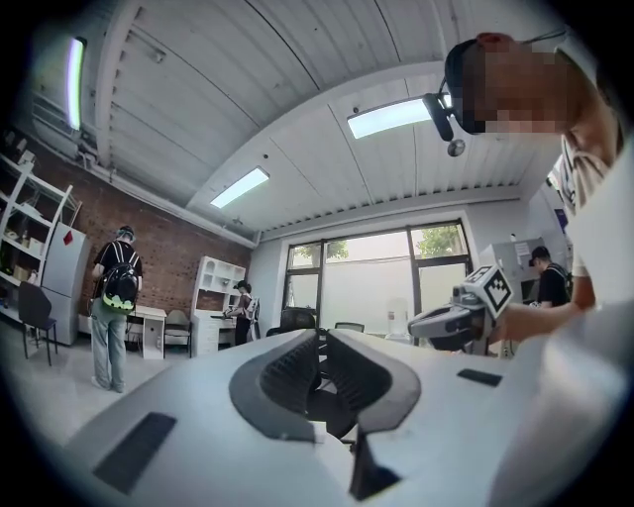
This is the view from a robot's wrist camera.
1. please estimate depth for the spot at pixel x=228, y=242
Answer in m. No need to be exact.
3.4
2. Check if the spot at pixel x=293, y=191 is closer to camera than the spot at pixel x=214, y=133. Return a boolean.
False
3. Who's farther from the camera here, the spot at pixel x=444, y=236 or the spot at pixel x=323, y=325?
spot at pixel x=323, y=325
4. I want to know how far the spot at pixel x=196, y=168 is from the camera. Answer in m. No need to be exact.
1.7
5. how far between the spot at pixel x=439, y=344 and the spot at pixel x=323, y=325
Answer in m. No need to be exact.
2.9
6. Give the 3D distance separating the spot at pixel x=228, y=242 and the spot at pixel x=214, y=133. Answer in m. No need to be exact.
2.6
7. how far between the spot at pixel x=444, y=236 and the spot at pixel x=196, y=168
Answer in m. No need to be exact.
4.2
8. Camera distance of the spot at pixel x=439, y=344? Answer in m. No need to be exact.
0.2
